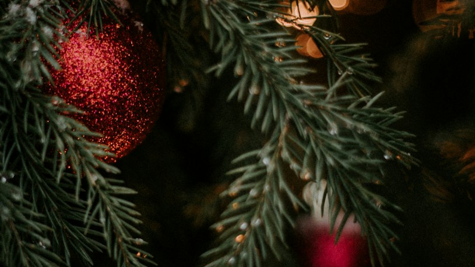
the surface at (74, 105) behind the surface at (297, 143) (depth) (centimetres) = 4.5
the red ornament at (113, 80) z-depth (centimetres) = 27.8
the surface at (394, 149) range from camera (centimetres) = 24.5
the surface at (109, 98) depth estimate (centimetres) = 27.9
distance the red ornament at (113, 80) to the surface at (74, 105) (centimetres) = 2.0
